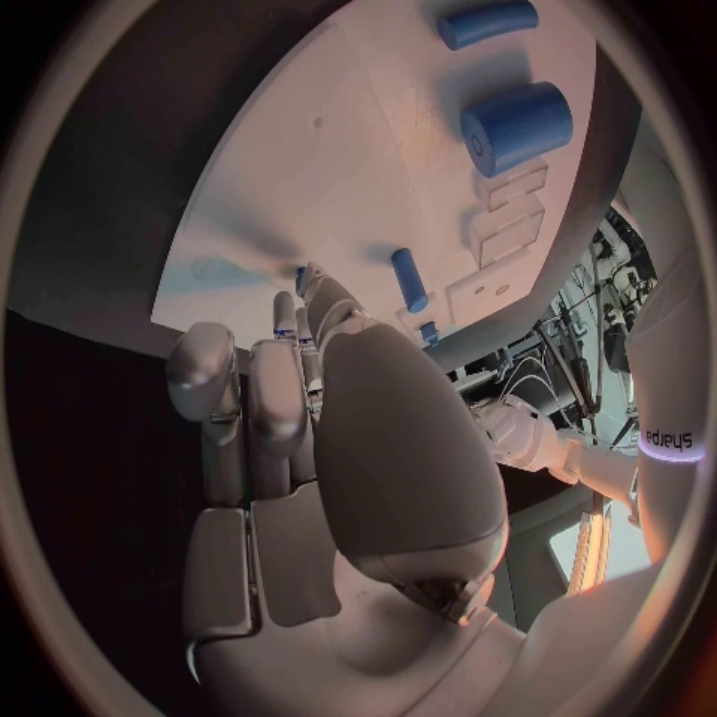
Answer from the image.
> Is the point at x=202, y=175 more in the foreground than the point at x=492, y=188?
Yes
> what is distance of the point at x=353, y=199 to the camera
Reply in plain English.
The depth at the point at x=353, y=199 is 10.8 cm.
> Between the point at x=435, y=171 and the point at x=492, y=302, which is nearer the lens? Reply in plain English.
Out of the point at x=492, y=302 and the point at x=435, y=171, closest to the camera is the point at x=435, y=171.
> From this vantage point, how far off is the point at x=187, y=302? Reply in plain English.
The z-distance from the camera to the point at x=187, y=302 is 13.8 cm.
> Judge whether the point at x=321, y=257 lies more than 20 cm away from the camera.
No
